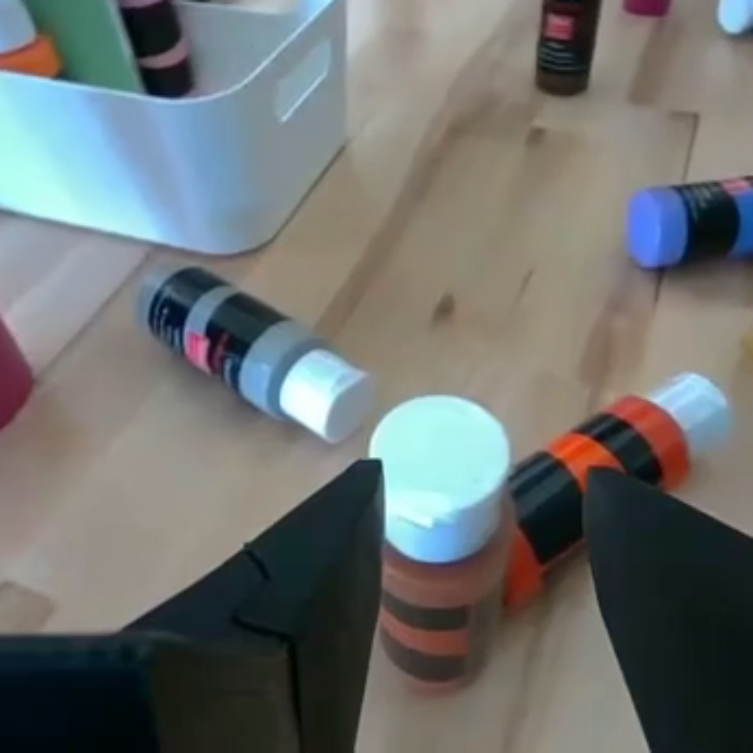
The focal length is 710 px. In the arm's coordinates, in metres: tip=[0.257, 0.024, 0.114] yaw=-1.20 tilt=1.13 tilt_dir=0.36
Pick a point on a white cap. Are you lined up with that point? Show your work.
White cap: at (432, 541)
Where the gripper would land if it went straight down: (450, 736)
Gap right in the image ≈ -0.008 m
Gap up in the image ≈ 0.008 m
Image right, in the arm's axes = (cos(yaw), sin(yaw)) = (cos(-1.20), sin(-1.20)) = (0.362, -0.932)
Image up, in the arm's axes = (-sin(yaw), cos(yaw)) = (0.932, 0.362)
Move = gap right * image right + gap up * image up = -0.008 * (0.362, -0.932) + 0.008 * (0.932, 0.362) = (0.005, 0.010) m
Goal = tip + move = (0.257, 0.024) + (0.005, 0.010) = (0.262, 0.034) m
Length of the move = sqrt(0.005^2 + 0.010^2) = 0.011 m
Lined up (within 0.02 m)? 0.011 < 0.02, so yes
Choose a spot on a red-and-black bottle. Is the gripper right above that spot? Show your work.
Red-and-black bottle: at (552, 504)
Where the gripper would land if it went straight down: (450, 736)
Gap right in the image ≈ 0.028 m
Gap up in the image ≈ 0.051 m
Image right, in the arm's axes = (cos(yaw), sin(yaw)) = (cos(-1.20), sin(-1.20)) = (0.362, -0.932)
Image up, in the arm's axes = (-sin(yaw), cos(yaw)) = (0.932, 0.362)
Move = gap right * image right + gap up * image up = 0.028 * (0.362, -0.932) + 0.051 * (0.932, 0.362) = (0.058, -0.008) m
Goal = tip + move = (0.257, 0.024) + (0.058, -0.008) = (0.315, 0.016) m
Length of the move = sqrt(0.058^2 + (-0.008)^2) = 0.059 m
Lined up (within 0.02 m)? 0.059 >= 0.02, so no
